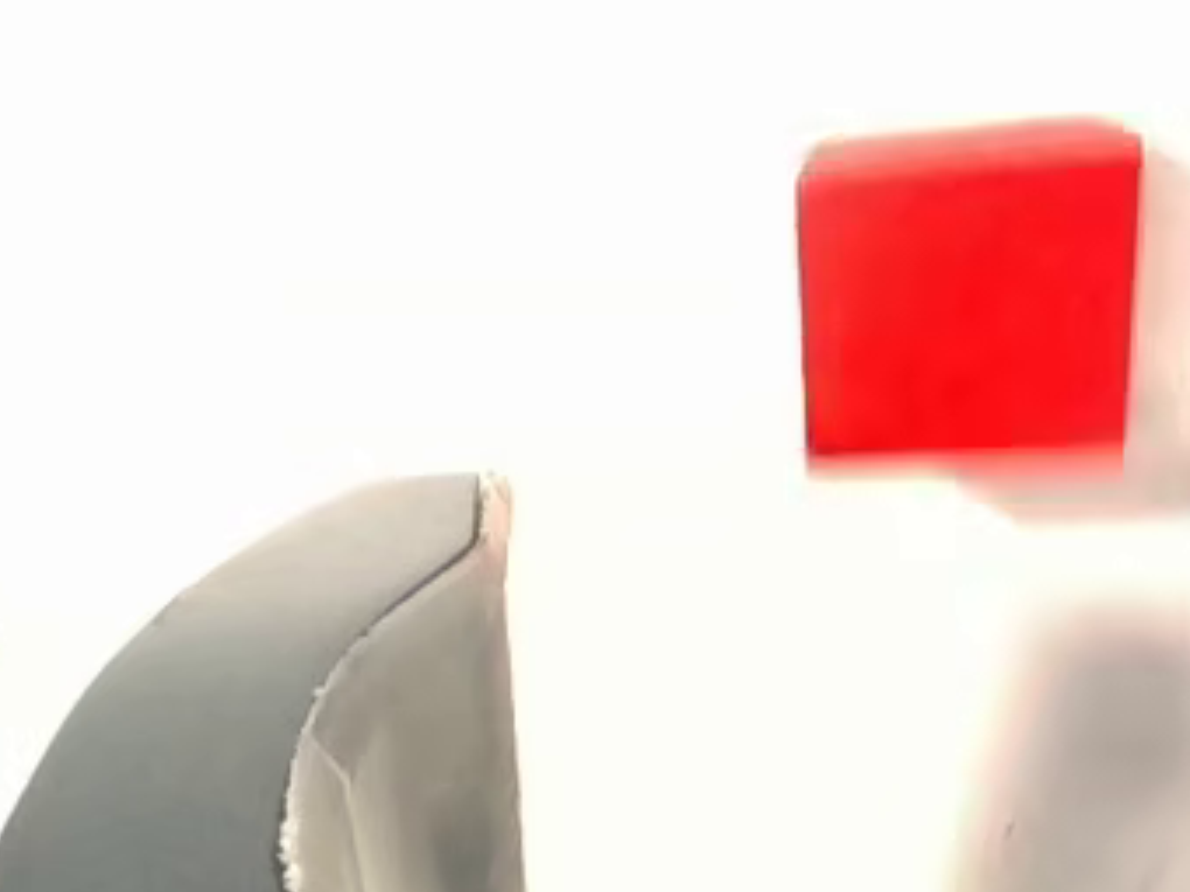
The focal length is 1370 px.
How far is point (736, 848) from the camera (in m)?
0.265
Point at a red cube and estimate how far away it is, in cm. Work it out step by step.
Pixel: (971, 257)
Endpoints: (803, 293), (1132, 289)
Span in pixels = √((1132 − 803)² + (293 − 289)²) = 329 px
Real span ≈ 4.1 cm
Depth = focal length × real span ÷ span in pixels = 1370 × 4.1 ÷ 329 = 17.1 cm
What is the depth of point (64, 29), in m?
0.228
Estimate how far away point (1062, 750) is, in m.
0.240
